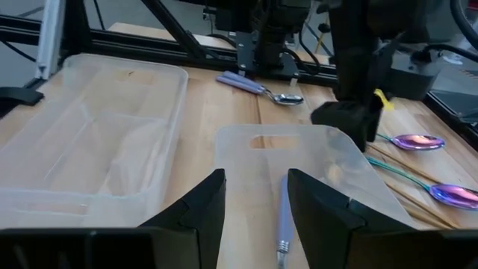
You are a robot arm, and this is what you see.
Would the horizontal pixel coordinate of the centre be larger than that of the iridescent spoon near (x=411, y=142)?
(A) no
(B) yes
A
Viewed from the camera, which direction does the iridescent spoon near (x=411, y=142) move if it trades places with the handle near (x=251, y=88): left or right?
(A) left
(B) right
A
